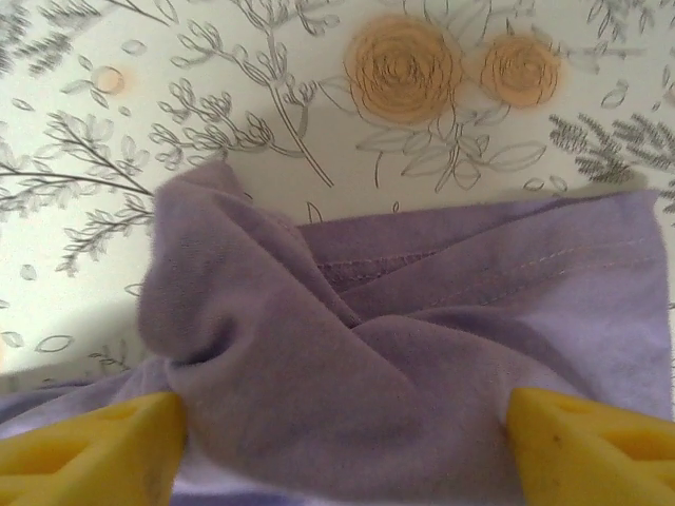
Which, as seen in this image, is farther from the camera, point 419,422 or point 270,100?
point 270,100

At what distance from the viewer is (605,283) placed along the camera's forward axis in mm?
137

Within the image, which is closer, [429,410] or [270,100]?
[429,410]

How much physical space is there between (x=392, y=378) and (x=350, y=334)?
1.4 centimetres

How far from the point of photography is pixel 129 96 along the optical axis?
0.440 feet

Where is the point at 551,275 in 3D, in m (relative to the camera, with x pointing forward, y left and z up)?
(0.136, -0.070, -0.008)

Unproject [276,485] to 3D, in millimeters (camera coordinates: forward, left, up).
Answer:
(88, 14, -50)

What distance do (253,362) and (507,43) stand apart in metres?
0.13

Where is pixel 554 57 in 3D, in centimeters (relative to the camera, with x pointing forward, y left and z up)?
(14.2, -7.5, 6.8)

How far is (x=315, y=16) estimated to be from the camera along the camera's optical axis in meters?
0.14

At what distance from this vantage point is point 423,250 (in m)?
0.14

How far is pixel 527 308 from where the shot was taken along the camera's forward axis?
0.13 meters

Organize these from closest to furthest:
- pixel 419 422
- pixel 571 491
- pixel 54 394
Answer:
pixel 571 491, pixel 419 422, pixel 54 394

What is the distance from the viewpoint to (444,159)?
13.8 centimetres

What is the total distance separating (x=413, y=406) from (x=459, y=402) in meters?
0.01

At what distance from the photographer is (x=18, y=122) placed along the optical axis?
13.2 centimetres

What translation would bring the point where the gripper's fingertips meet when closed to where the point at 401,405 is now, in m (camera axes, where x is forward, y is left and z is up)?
(0.000, -0.013, 0.001)

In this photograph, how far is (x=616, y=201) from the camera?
139mm

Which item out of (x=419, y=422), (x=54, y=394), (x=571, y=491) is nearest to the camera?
(x=571, y=491)

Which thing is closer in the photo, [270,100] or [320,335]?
[320,335]

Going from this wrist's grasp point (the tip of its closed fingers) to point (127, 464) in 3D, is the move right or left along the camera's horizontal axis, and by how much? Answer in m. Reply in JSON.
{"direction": "left", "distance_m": 0.039}

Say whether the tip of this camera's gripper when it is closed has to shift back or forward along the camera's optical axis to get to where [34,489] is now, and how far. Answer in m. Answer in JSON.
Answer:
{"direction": "back", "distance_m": 0.036}

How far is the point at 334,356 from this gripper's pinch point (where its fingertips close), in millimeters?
12

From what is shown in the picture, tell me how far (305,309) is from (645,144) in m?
0.13

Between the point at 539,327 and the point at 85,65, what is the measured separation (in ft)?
0.56

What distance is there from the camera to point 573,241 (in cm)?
13.8

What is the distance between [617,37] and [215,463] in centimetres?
18.3
